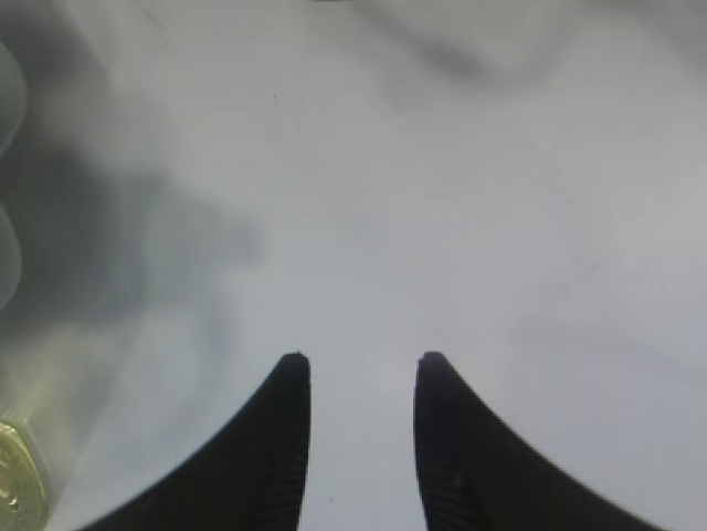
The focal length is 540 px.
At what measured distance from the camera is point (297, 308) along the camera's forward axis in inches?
10.52

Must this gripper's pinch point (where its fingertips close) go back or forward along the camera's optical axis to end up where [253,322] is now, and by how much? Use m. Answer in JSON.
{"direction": "forward", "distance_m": 0.143}

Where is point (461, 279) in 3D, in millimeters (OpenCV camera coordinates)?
(55, 16, 281)

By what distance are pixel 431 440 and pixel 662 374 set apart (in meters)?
0.25

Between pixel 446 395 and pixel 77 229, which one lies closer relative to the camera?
pixel 446 395

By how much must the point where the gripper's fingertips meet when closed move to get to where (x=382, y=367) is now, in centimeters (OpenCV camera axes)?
(1.2, 2.9, 15.3)

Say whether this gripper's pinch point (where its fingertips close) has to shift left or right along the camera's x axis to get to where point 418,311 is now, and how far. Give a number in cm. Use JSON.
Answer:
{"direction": "right", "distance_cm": 3.0}

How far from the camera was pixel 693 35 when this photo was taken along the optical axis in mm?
306

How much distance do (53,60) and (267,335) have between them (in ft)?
0.53

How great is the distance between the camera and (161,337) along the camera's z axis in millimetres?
257

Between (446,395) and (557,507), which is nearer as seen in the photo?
(557,507)

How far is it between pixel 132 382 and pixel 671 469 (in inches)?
11.19

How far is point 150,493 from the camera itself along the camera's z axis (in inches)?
2.74

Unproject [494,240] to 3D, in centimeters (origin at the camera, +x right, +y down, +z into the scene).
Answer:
(7.3, -0.4, 28.4)

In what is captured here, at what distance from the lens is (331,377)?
0.883 ft

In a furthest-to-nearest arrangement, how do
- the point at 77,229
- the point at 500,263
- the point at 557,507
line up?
the point at 500,263, the point at 77,229, the point at 557,507

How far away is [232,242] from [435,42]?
0.478 ft

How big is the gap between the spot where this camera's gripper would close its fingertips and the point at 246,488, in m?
0.05

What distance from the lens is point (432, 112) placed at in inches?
11.05

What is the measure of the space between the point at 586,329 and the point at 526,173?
8.9cm

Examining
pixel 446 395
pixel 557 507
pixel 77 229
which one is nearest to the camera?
pixel 557 507

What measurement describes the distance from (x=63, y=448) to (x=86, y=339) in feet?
0.17

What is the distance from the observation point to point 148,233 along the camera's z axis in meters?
0.26

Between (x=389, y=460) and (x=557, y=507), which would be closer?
(x=557, y=507)

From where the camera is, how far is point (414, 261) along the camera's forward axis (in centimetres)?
27.7

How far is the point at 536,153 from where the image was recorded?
289 mm

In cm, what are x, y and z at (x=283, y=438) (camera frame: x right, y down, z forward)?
(-1.1, 3.0, 8.6)
